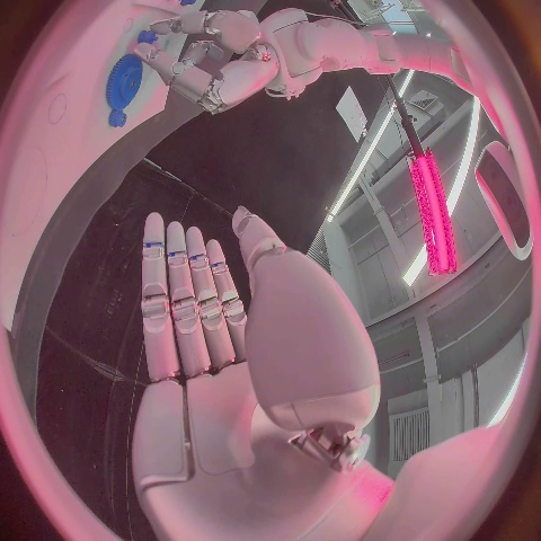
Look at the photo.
The image puts the spot at pixel [269, 166] at a depth of 81.6 cm.
The image puts the spot at pixel [184, 131] at a depth of 58.1 cm.
The image puts the spot at pixel [391, 266] at a depth of 213.3 cm.
